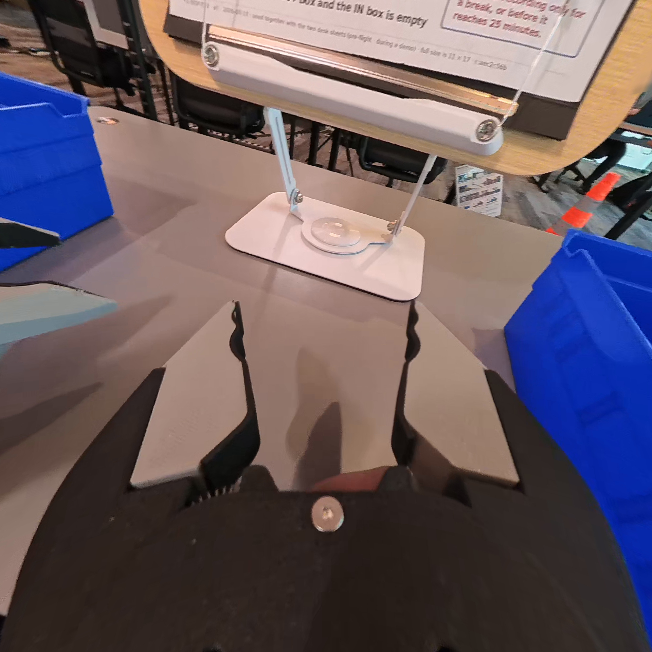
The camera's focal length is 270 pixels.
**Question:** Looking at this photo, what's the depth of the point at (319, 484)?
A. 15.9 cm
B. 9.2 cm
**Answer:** A

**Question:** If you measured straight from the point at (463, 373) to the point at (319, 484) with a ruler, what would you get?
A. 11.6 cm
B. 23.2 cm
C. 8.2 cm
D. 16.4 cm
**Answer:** A

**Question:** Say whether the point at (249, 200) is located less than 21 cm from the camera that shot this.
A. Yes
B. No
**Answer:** B

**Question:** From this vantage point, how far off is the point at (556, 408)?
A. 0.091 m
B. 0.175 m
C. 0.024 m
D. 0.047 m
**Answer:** B

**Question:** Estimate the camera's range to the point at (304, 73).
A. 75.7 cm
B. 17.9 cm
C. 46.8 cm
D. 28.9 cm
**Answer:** B

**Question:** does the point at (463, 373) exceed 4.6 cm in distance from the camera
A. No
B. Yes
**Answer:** B

